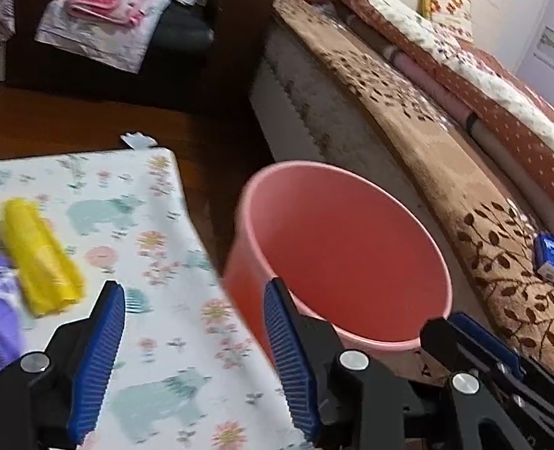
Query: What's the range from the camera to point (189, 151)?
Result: About 1.230 m.
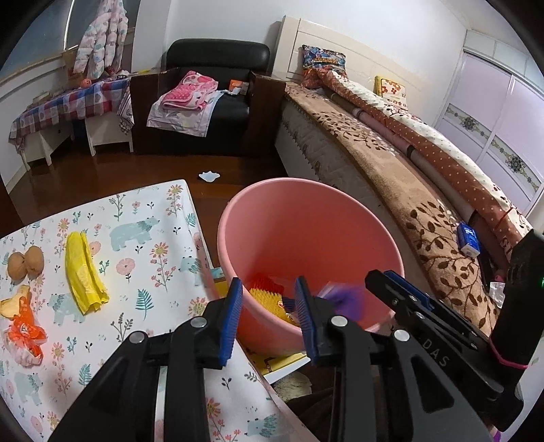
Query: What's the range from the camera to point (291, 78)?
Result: About 1.381 m.
